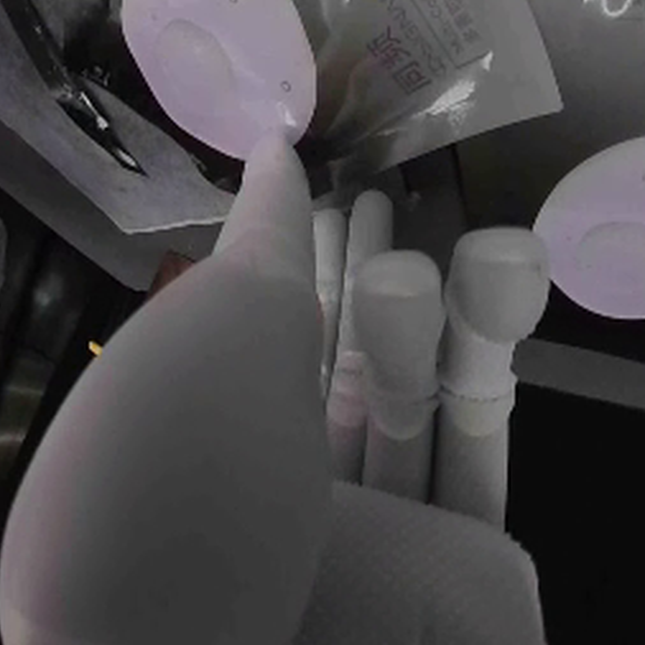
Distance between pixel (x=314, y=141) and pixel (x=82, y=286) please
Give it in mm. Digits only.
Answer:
1366
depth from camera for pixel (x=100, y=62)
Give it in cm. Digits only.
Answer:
11.9
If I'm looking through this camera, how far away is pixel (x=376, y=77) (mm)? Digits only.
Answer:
99
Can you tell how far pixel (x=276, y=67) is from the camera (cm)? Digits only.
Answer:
10.3
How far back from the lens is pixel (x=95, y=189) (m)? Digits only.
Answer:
0.267
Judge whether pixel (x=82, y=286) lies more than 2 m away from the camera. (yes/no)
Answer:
No.
